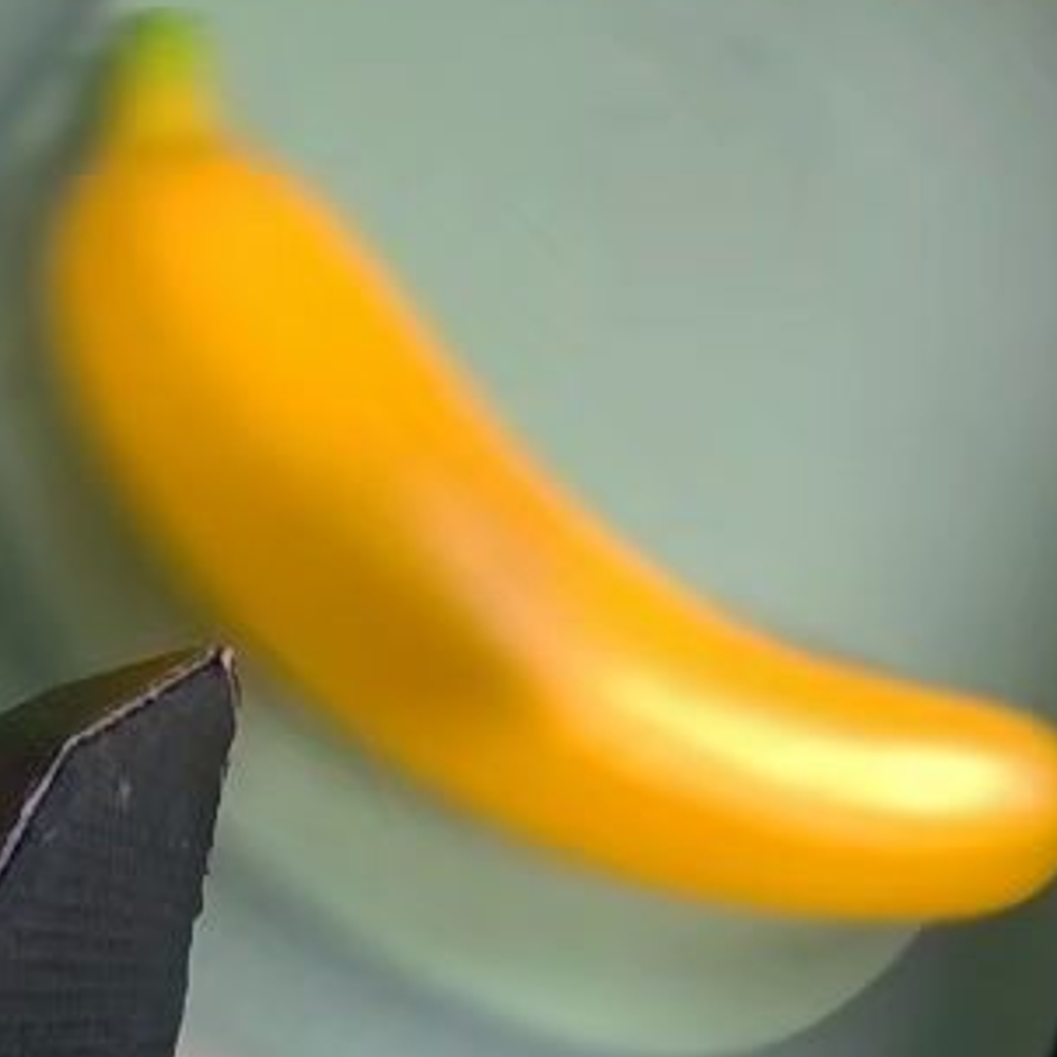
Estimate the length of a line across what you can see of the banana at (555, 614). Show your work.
Physical size: about 12.8 cm
Edge pixels: (61, 213), (925, 915)
Size in pixels = sqrt((925 - 61)^2 + (915 - 213)^2) = 1113 px
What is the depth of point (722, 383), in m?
0.210
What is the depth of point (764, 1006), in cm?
18.3
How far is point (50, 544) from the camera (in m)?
0.143
